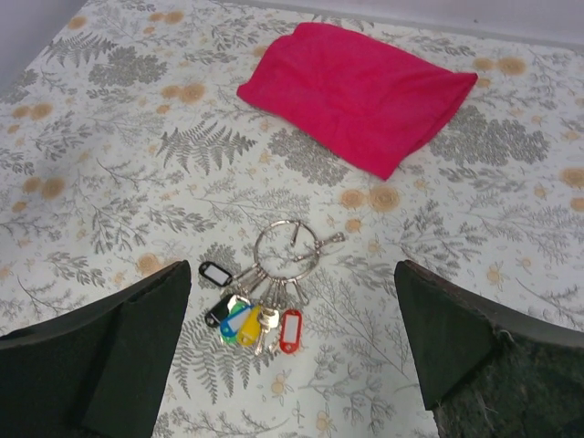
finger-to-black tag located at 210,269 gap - 0.32 metres.
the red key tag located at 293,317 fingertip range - 0.28 metres.
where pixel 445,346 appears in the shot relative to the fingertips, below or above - Below.
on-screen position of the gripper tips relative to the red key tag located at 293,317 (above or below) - Above.
